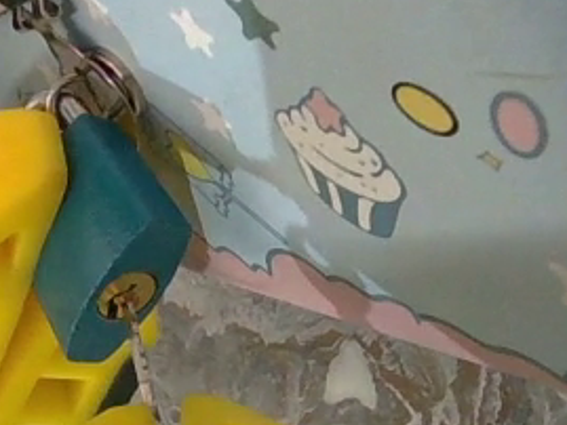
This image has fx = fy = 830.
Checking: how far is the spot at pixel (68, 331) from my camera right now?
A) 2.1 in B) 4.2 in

B

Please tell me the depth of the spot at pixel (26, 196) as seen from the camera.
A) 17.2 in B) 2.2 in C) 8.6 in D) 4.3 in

D

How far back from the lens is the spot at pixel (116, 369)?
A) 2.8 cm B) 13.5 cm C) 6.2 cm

B

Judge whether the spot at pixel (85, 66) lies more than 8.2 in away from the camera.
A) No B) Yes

A

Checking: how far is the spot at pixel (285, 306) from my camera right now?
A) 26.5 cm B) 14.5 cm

A

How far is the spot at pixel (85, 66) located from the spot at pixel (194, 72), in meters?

0.026 m

